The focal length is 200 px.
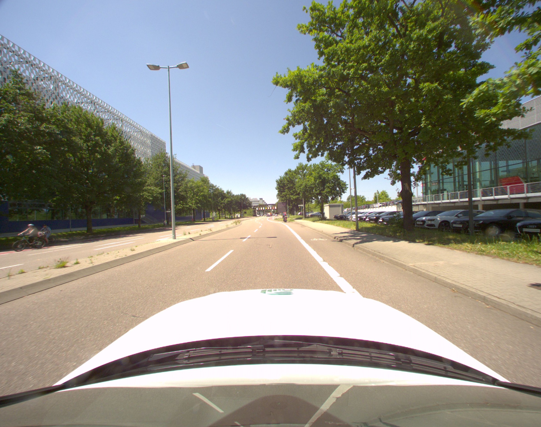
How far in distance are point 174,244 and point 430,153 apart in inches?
512

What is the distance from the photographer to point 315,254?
7401 mm

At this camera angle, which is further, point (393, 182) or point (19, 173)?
point (19, 173)

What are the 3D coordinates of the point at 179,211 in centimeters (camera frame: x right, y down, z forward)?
(-2835, -9, 6072)

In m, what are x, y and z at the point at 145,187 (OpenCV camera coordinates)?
(-24.01, -4.47, 37.77)

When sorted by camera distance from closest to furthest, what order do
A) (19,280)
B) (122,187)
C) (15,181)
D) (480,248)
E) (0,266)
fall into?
(19,280)
(480,248)
(0,266)
(15,181)
(122,187)

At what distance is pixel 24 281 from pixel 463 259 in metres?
10.5

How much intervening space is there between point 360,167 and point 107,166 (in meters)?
30.5

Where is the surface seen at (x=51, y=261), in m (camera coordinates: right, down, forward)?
(-8.98, 1.95, 8.16)

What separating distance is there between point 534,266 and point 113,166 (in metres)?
34.7

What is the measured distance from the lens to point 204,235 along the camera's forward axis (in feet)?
46.7

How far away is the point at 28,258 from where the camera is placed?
9795 mm

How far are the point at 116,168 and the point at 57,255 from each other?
2242 cm

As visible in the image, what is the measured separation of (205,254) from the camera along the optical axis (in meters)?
7.91

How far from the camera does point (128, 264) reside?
6481 millimetres

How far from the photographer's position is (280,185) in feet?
158

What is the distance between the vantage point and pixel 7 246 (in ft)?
59.2

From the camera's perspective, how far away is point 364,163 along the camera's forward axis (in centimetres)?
1227

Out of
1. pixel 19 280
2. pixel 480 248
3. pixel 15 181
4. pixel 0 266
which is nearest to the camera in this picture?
pixel 19 280

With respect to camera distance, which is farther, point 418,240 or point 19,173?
point 19,173

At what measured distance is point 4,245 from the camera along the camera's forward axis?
18.6 metres

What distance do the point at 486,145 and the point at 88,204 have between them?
125ft

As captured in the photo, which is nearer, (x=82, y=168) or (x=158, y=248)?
(x=158, y=248)
